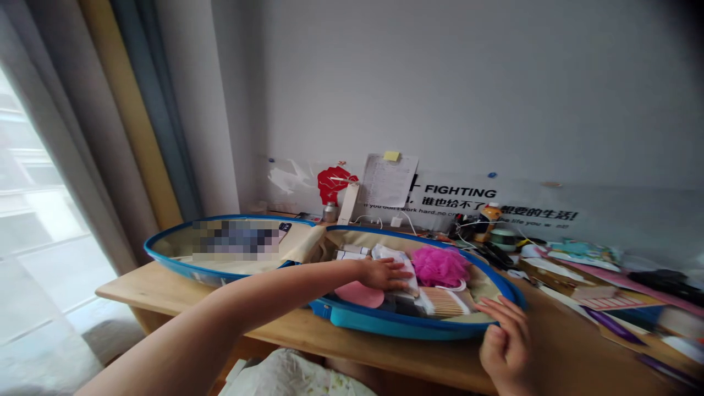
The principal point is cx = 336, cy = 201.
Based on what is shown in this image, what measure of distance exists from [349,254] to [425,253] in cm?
19.4

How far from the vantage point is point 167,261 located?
1.245ft

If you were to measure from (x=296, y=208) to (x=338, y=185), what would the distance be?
302 mm

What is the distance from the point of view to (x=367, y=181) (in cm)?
80.8

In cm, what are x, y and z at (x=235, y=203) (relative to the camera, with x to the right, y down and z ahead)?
(-44.9, 1.1, 77.3)

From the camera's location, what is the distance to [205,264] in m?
0.391

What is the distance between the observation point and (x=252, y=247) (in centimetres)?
61.7

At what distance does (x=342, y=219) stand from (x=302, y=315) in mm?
531

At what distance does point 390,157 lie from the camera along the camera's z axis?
71.2 centimetres

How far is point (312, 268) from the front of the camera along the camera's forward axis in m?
0.271

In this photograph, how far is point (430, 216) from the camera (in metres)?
0.822

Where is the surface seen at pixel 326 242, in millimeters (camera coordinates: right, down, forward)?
(-29, 163, 527)

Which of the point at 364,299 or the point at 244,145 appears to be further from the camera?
the point at 244,145

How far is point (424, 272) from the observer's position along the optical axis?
0.397m

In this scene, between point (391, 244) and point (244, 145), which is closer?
point (391, 244)

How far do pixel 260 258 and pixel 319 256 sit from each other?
29.9cm

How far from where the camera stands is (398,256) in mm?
496

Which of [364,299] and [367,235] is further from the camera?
[367,235]

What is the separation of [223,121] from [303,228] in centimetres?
57.2

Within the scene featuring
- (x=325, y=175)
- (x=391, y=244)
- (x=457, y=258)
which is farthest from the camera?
(x=325, y=175)

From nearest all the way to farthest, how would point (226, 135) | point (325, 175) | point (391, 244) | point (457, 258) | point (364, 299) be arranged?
point (364, 299), point (457, 258), point (391, 244), point (226, 135), point (325, 175)

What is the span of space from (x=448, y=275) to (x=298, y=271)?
33.6 centimetres

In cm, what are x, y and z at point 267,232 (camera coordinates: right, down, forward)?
(-25.7, 15.5, 64.7)
